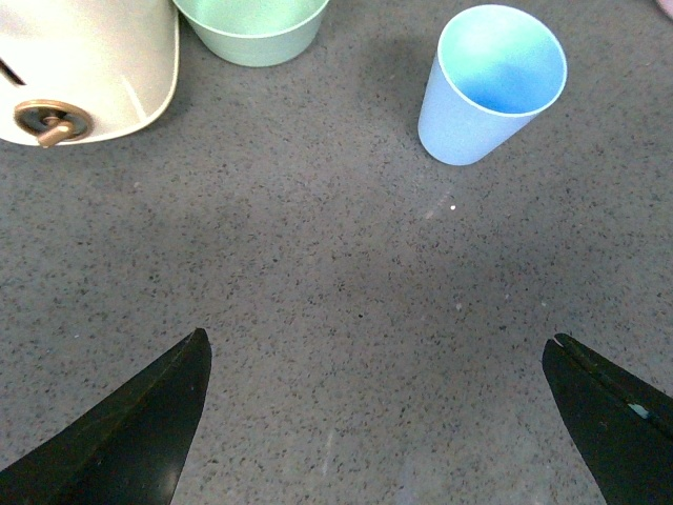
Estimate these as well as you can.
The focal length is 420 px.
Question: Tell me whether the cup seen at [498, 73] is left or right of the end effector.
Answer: right

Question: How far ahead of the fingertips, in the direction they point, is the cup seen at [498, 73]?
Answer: 9.3in

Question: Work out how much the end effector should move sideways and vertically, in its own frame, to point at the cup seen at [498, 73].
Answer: right: 4.1in and up: 1.4in

